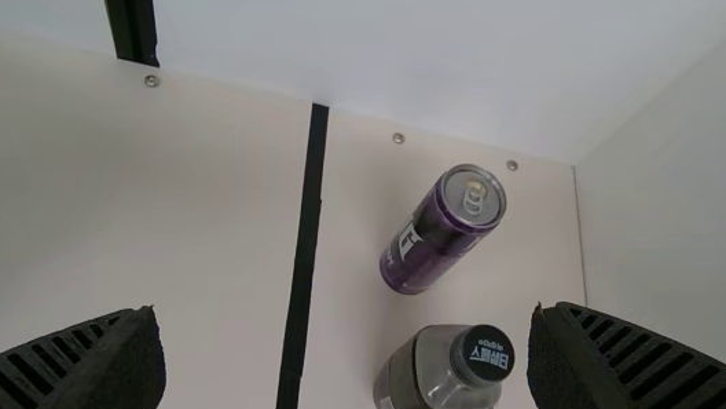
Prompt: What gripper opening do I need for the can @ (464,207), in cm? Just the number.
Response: 5.1

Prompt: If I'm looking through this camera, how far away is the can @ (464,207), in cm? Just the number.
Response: 40.2

